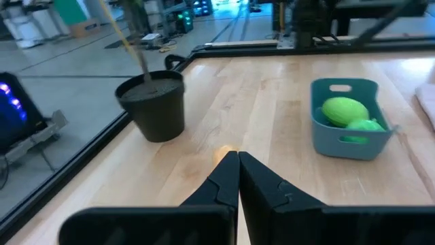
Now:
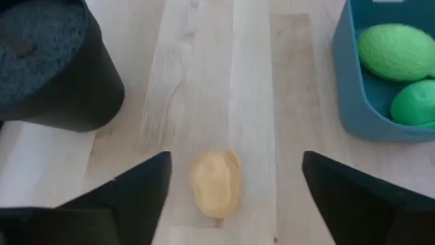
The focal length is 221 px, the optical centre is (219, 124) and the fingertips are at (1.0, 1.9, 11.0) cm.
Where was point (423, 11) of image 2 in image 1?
[360, 95]
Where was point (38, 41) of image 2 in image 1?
[158, 89]
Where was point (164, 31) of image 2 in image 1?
[214, 105]
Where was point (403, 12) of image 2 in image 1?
[348, 94]
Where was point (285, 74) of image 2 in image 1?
[281, 125]
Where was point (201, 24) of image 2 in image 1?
[235, 103]
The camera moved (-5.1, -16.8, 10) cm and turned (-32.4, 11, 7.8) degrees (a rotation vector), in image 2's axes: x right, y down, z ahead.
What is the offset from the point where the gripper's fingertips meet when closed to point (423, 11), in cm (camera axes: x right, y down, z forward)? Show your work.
Same point in image 1: (360, 95)
Lens distortion: small
With the camera's turn undone = (360, 95) rotated by (32.4, -11, -7.8) degrees = (322, -70)
Disparity in x = 322 - 423 = -101 px
Pixels from centre = 322 - 219 = 103 px
Depth = (focal length * move right - pixels from centre * move ahead) / disparity = (221 * (-5.1) - 103 * 10) / (-101) = (-1127.1 - 1030) / (-101) = -2157.1 / (-101) = 21.4 cm
Right of the camera: about 19.9 cm
Down from the camera: about -11.0 cm
From the fingertips = (right, down, depth) - fingertips = (19.9, -11.0, 21.4) - (1.0, 1.9, 11.0) = (18.9, -12.9, 10.4) cm
Between the fingers? no
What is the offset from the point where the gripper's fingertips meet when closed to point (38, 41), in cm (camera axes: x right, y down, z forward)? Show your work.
Same point in image 1: (158, 89)
Lens distortion: small
With the camera's turn undone = (158, 89) rotated by (32.4, -11, -7.8) degrees = (62, -65)
Disparity in y = -65 - 41 = -106 px
Pixels from centre = -65 - 124 = -189 px
Depth = (focal length * move down - pixels from centre * move ahead) / disparity = (221 * (-16.8) - (-189) * 10) / (-106) = (-3712.8 - (-1890)) / (-106) = -1822.8 / (-106) = 17.2 cm
Right of the camera: about -14.3 cm
Down from the camera: about -6.6 cm
From the fingertips = (right, down, depth) - fingertips = (-14.3, -6.6, 17.2) - (1.0, 1.9, 11.0) = (-15.3, -8.5, 6.2) cm
Between the fingers? no
